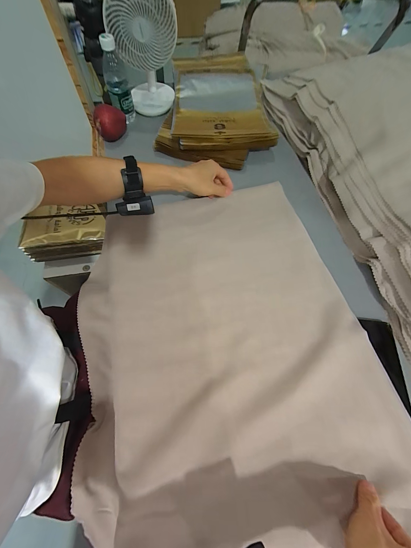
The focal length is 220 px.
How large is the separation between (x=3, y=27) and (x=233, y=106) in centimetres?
59.4

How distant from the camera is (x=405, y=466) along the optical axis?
1.112 ft

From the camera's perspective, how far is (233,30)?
0.981 meters

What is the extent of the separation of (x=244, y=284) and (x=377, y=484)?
340mm

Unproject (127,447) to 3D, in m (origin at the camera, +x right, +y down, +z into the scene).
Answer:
(-0.121, 0.264, 0.321)

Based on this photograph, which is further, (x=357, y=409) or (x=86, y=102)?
(x=86, y=102)

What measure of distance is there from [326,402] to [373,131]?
554mm

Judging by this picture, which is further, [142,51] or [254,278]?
[142,51]

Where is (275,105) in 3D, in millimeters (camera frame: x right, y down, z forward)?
(192, -479, 623)

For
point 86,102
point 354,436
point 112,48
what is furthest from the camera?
point 86,102

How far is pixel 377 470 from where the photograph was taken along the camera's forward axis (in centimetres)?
34.0

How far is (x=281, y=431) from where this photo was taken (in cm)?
34.5

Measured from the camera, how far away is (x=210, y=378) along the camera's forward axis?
1.203 feet

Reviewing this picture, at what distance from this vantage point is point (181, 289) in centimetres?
41.9

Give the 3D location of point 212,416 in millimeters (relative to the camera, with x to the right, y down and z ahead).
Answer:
(9, 222, 342)

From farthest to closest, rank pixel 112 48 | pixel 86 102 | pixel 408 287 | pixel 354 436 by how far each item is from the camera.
pixel 86 102 → pixel 112 48 → pixel 408 287 → pixel 354 436

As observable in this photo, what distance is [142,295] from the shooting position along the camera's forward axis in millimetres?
413

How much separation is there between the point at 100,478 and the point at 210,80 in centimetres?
101.8

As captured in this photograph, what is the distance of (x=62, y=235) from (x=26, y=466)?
0.660 meters

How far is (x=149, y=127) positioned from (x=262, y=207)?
1.302 ft

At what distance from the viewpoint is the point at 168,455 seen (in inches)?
12.39

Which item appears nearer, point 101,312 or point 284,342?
point 284,342

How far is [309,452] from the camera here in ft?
1.114
